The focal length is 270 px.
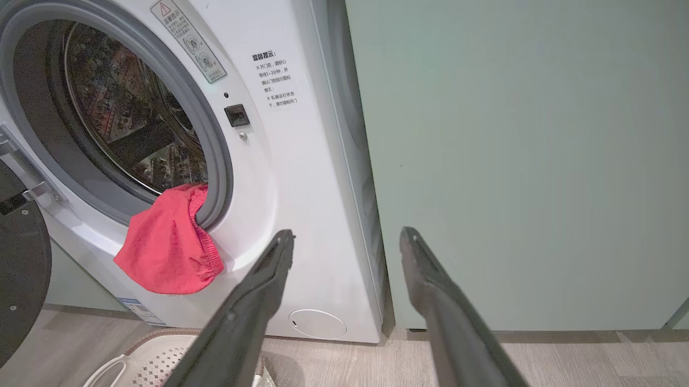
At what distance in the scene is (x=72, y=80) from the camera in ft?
1.29

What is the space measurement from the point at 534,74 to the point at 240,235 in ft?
1.35

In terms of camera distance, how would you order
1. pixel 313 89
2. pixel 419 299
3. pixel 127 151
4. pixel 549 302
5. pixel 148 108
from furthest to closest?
1. pixel 148 108
2. pixel 127 151
3. pixel 549 302
4. pixel 313 89
5. pixel 419 299

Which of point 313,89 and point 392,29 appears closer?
point 392,29

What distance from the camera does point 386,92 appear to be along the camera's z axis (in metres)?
0.24

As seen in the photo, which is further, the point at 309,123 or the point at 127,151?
the point at 127,151

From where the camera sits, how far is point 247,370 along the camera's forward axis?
0.06 m

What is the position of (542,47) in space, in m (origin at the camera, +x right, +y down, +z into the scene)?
(0.158, -0.119, 0.201)

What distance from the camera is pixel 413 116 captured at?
249 mm

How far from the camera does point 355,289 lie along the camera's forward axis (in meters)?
0.41

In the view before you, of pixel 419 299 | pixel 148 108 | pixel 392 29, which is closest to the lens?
pixel 419 299

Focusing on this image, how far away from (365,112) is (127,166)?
511mm

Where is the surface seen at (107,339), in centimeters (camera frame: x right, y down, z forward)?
(-65.7, 39.9, 70.4)

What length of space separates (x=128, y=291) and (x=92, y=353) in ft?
1.03

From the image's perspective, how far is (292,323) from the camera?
1.684ft

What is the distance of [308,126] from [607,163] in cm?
29.6

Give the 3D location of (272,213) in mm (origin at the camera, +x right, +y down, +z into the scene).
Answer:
(-95, 24, 352)

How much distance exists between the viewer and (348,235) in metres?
0.35

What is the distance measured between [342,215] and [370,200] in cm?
4.1

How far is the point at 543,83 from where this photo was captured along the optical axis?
215 millimetres

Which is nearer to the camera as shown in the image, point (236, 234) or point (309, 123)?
point (309, 123)

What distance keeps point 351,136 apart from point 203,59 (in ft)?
0.56

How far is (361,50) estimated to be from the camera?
0.731 feet
